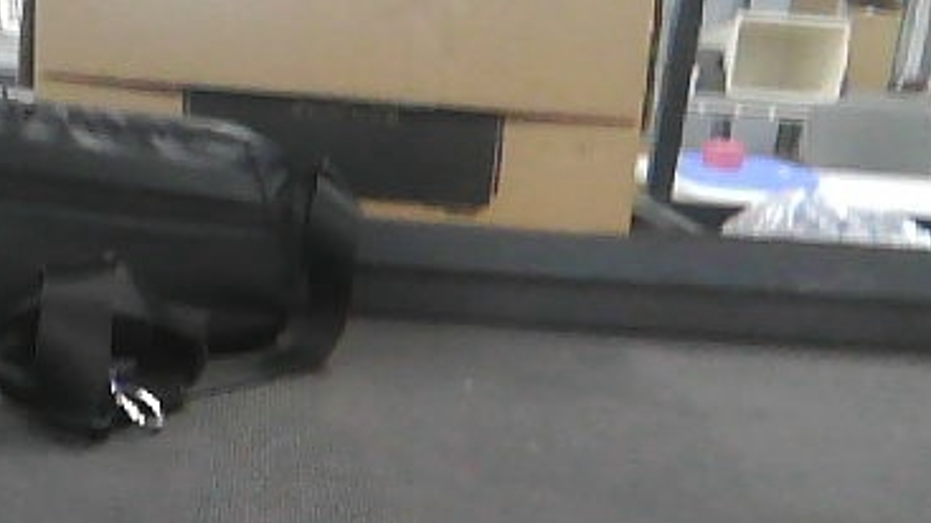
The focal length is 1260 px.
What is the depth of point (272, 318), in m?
0.82
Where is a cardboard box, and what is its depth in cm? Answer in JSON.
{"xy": [465, 72], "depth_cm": 90.9}
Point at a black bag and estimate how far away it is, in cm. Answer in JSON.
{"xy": [115, 239], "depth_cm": 77.5}
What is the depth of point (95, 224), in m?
0.77
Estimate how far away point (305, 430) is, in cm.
69.7
